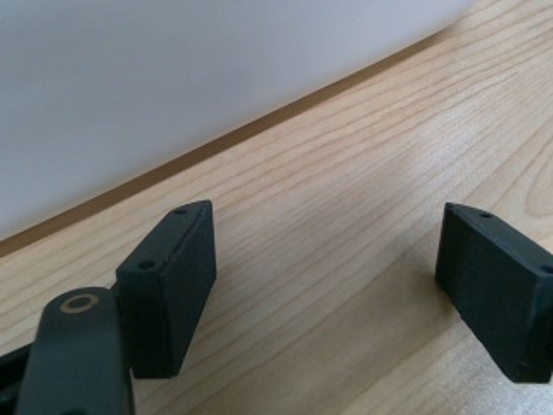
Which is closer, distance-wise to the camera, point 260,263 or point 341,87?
point 260,263

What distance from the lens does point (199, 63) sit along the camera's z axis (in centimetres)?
9.5

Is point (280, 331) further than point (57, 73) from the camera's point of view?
Yes

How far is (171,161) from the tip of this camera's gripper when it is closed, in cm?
5.6

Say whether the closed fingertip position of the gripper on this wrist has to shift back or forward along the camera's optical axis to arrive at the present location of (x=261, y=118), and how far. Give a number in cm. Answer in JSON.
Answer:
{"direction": "forward", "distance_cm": 2.3}

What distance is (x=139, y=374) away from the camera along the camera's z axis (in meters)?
0.069

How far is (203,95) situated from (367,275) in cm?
6.8

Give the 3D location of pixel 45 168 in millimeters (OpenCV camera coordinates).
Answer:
(-58, -10, 96)

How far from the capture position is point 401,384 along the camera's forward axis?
0.091 m

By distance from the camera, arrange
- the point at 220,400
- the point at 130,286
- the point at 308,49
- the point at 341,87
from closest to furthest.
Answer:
the point at 130,286, the point at 220,400, the point at 308,49, the point at 341,87

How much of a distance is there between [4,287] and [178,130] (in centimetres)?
6.6

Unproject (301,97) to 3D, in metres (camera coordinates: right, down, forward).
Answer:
(0.010, -0.041, 0.140)

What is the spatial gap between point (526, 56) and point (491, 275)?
12.7cm

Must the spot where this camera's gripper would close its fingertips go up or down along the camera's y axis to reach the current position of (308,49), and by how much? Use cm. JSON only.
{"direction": "up", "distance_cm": 5.5}

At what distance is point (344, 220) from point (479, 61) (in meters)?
0.095

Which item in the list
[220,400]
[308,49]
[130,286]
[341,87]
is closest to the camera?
[130,286]

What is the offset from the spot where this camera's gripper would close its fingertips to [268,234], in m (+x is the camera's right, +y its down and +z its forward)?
(-0.016, 0.000, 0.000)

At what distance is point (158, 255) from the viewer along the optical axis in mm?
71

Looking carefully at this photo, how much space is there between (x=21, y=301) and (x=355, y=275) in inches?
3.65

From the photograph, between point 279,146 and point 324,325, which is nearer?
point 324,325

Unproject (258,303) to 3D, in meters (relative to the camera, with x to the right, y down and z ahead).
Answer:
(-0.005, 0.026, 0.103)

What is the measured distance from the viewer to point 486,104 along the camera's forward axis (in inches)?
5.40

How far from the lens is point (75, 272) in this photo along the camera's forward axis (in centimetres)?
10.9

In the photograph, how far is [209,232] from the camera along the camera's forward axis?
3.65 inches

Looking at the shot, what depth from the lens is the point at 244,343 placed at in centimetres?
9.8

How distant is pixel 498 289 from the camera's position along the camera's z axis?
6.6 centimetres

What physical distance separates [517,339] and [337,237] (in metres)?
0.057
